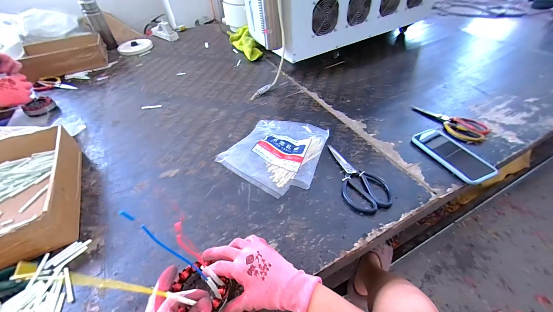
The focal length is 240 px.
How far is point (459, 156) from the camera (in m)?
0.55
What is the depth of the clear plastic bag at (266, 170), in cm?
57.2
